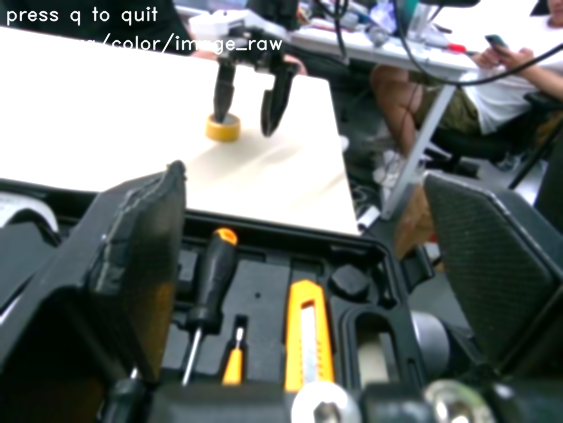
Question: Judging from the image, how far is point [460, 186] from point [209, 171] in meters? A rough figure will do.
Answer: Approx. 0.33 m.

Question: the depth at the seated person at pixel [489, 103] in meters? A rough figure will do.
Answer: Approx. 1.38 m.

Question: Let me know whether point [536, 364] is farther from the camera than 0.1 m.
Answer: No.

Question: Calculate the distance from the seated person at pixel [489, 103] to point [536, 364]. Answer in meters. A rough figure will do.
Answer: Approx. 1.60 m.

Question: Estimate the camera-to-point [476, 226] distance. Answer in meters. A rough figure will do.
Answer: Approx. 0.07 m.

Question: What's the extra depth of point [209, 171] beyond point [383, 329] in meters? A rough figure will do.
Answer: Approx. 0.16 m.

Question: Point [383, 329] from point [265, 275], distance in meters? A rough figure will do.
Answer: Approx. 0.08 m.

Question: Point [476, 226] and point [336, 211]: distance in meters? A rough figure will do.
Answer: Approx. 0.28 m.

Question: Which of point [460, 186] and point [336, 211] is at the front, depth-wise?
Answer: Point [460, 186].

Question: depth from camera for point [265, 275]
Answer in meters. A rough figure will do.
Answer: Approx. 0.24 m.

